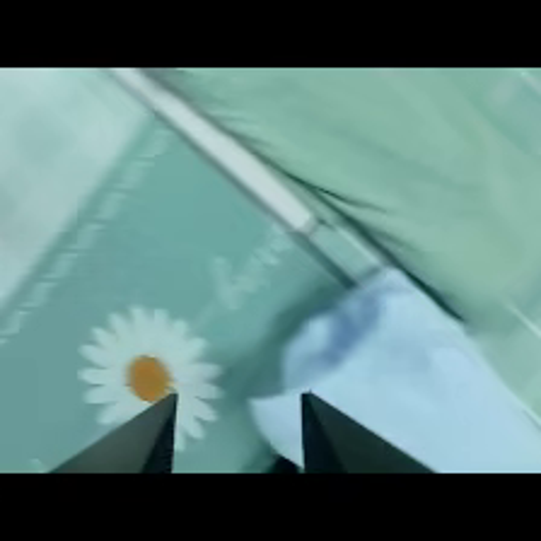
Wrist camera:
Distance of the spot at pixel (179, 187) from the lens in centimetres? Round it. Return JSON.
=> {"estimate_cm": 49}
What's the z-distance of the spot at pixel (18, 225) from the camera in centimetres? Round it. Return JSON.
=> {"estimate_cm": 50}
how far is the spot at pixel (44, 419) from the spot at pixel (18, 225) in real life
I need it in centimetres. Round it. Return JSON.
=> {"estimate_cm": 18}
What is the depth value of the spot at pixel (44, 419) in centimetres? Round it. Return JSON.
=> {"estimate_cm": 49}
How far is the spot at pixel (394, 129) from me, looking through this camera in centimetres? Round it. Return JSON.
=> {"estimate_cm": 48}
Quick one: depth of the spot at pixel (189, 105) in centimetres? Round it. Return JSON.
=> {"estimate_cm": 50}
